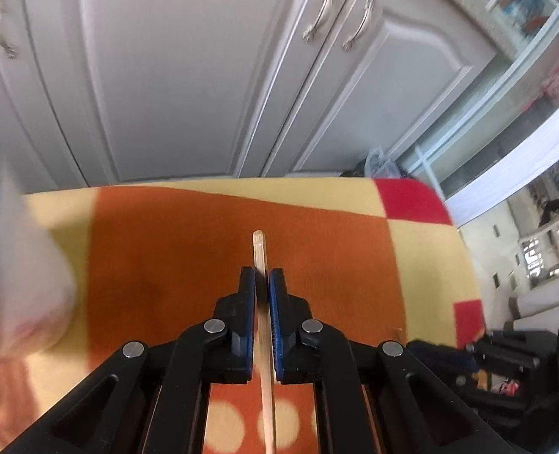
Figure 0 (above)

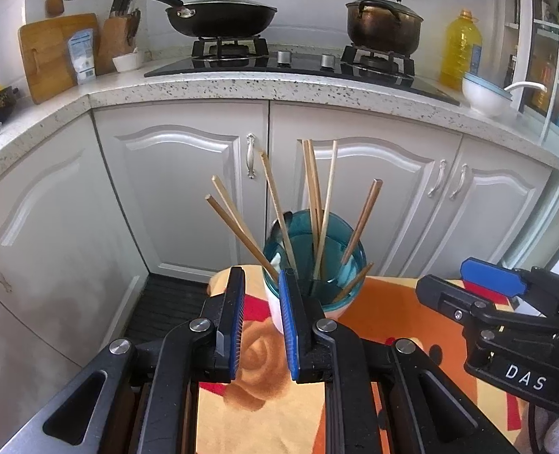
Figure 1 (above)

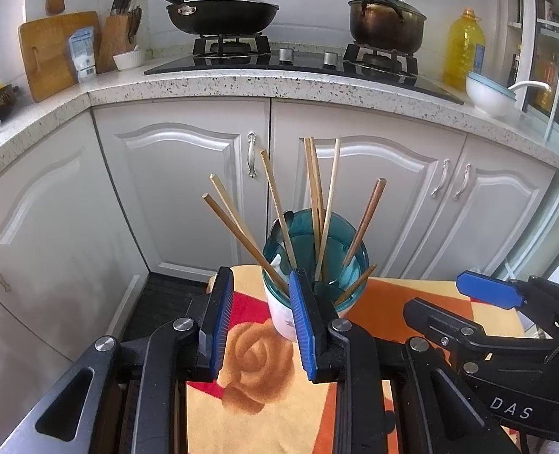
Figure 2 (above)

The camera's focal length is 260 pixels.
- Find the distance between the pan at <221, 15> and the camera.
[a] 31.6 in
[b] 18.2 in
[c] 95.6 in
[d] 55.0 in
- b
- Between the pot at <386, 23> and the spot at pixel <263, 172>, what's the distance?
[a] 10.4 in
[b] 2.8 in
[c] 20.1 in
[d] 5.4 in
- c
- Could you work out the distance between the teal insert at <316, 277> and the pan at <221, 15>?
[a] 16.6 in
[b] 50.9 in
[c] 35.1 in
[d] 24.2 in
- d
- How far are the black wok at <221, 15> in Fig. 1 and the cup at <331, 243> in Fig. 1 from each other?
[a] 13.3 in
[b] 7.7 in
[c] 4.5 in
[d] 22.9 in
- d
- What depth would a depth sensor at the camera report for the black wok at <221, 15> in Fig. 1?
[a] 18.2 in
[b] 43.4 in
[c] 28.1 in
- a
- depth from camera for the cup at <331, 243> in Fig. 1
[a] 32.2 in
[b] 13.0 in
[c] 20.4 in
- b
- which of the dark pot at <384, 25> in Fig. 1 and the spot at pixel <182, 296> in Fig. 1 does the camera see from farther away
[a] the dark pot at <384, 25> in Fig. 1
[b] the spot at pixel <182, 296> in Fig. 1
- b
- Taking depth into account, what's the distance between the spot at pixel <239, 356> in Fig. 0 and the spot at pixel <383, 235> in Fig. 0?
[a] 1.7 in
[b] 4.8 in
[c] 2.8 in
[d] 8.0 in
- d
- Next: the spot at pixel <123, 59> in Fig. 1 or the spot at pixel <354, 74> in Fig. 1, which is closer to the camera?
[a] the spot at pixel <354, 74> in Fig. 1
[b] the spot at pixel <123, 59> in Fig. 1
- a
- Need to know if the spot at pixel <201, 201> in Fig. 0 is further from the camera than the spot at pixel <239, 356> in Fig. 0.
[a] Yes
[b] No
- a
